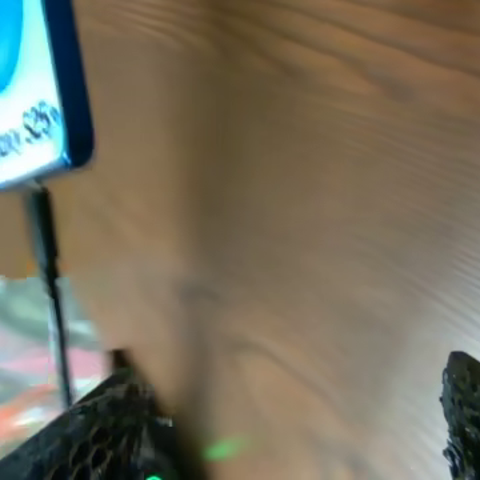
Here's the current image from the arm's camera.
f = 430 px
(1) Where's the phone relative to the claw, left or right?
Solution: Left
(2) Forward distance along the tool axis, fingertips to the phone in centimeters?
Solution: About 5.3 centimetres
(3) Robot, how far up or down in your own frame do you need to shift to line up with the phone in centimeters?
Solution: 6.9 centimetres up
